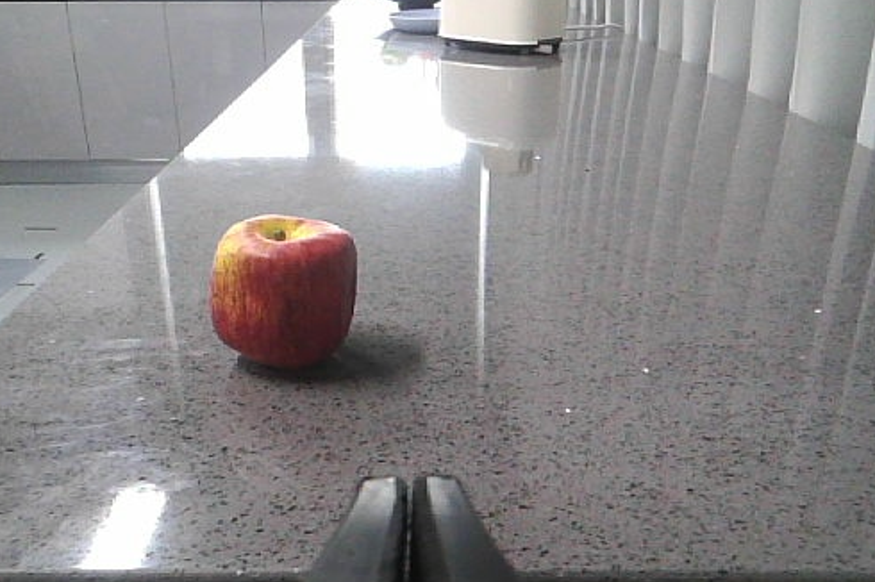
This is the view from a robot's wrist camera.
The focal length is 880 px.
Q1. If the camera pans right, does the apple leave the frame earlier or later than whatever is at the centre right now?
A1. earlier

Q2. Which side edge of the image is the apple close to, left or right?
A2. left

